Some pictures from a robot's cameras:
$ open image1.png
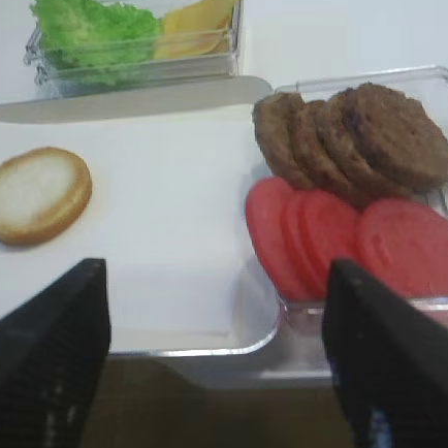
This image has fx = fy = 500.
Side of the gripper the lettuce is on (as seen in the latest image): left
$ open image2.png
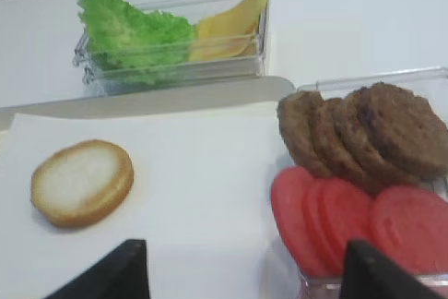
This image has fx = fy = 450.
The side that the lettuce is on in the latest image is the left.
